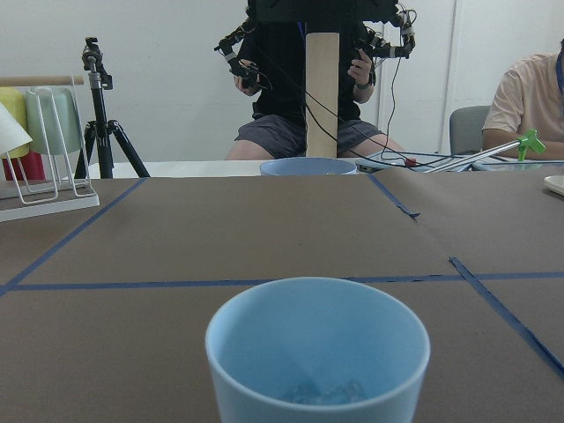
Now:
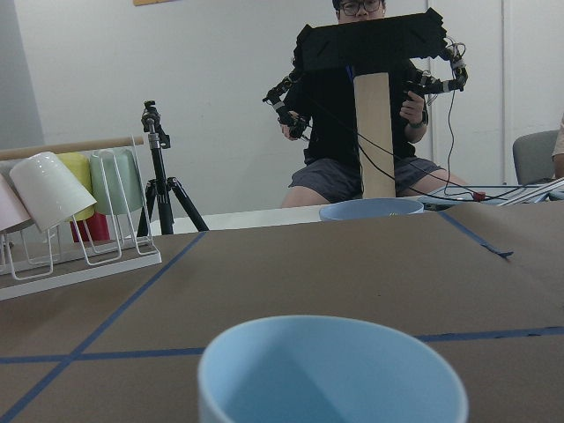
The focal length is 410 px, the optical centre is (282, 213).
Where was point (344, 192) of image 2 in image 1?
[288, 149]
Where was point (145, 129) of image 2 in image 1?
[86, 68]
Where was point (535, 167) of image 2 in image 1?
[467, 139]
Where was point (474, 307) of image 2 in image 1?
[377, 257]
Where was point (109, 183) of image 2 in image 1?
[46, 122]
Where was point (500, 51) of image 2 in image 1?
[450, 22]
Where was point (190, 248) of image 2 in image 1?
[130, 193]
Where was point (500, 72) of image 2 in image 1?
[448, 43]
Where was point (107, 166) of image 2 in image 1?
[44, 104]
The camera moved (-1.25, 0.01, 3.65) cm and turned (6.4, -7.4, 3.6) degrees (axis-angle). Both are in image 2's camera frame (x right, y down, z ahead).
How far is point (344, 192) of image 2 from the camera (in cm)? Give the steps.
In image 1: (288, 149)
Lens distortion: small
Corrected for the turn = (288, 149) rotated by (-6.4, 7.4, -3.6) degrees = (338, 193)
Shift in x = 338 - 344 = -6 px, too small to triangulate
Depth: about 147.3 cm
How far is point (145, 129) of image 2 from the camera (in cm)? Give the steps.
In image 1: (86, 68)
Lens distortion: small
Corrected for the turn = (86, 68) rotated by (-6.4, 7.4, -3.6) degrees = (146, 134)
Shift in y = 134 - 129 = 5 px, too small to triangulate
Depth: about 88.2 cm
